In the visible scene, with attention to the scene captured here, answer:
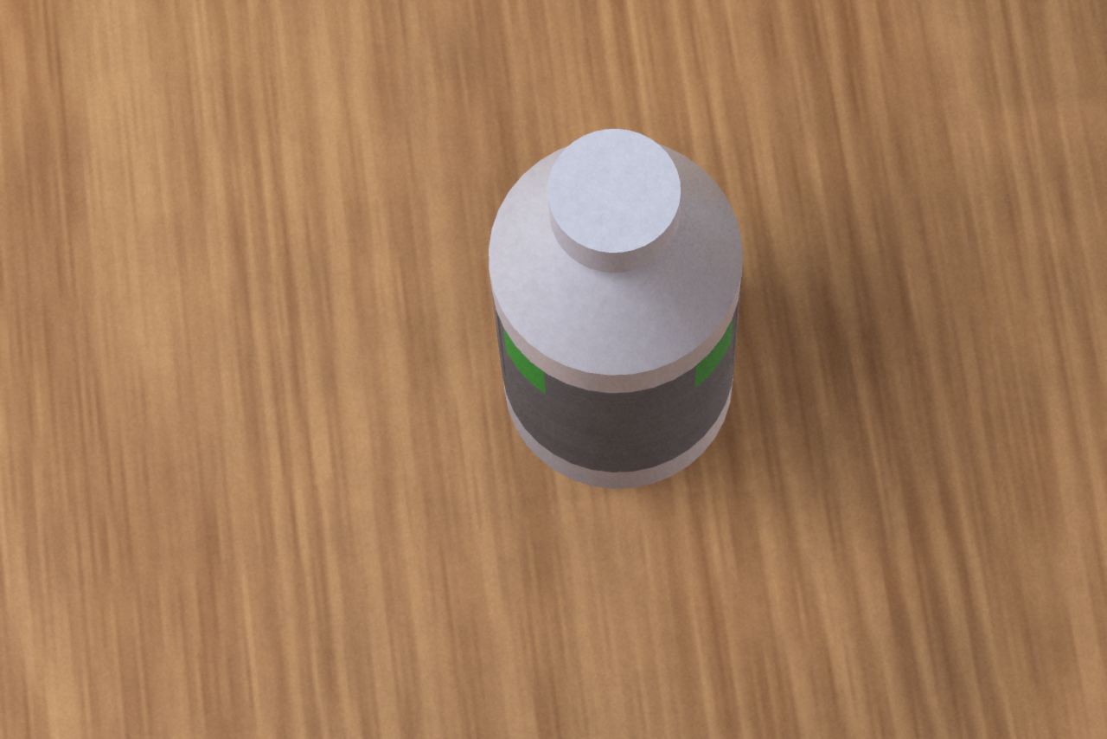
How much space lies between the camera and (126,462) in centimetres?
86.0

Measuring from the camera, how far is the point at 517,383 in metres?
0.813

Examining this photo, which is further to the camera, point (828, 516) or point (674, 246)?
point (828, 516)

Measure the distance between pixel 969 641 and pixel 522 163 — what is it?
0.176 m

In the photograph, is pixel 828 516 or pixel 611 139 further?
pixel 828 516

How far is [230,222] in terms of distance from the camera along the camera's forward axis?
881 millimetres

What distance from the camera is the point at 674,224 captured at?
2.423 ft

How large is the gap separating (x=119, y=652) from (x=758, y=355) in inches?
7.25

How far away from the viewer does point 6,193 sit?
88.5cm

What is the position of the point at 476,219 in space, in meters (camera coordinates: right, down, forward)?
(-0.021, -0.040, 0.879)

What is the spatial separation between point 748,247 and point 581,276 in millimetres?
133

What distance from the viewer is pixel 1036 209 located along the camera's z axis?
2.874ft

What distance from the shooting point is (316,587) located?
0.848 m

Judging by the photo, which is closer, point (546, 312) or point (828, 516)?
point (546, 312)

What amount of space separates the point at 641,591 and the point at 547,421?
0.187 feet

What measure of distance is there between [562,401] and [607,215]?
0.242 ft

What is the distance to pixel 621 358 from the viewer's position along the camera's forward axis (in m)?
0.763

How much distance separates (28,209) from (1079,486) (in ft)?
0.953

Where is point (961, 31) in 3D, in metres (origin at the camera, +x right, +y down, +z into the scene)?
(0.111, -0.092, 0.893)

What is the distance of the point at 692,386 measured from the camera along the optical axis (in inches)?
31.20

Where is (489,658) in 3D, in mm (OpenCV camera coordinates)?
(-17, 74, 841)
